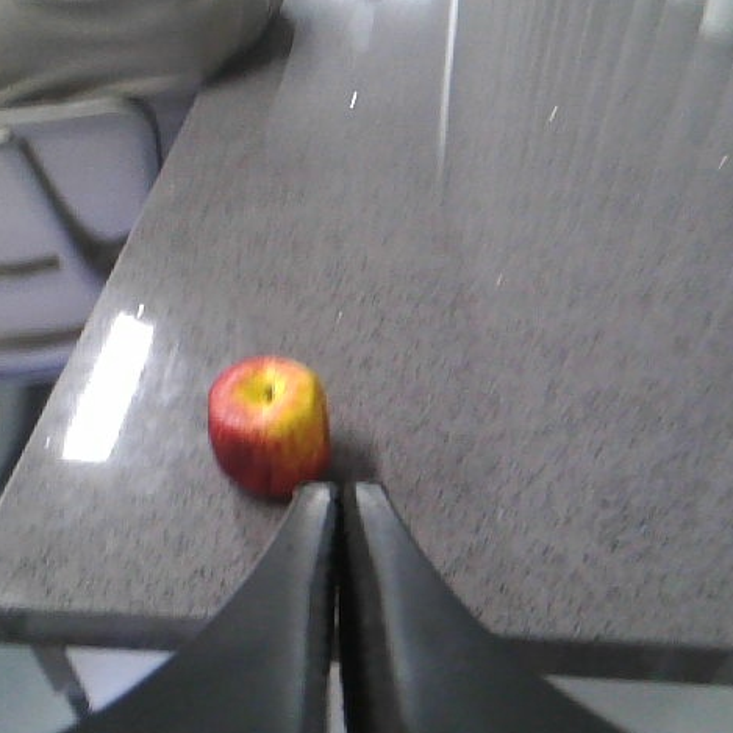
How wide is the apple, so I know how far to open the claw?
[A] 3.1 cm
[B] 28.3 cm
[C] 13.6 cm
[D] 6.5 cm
[D]
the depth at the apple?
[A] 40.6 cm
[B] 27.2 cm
[A]
